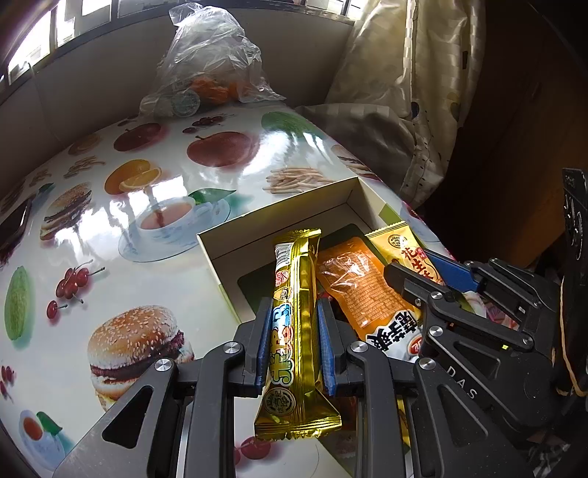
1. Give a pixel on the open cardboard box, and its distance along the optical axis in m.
(272,217), 0.168 meters
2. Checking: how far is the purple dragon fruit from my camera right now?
not in the image
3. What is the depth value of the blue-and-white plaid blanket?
not found
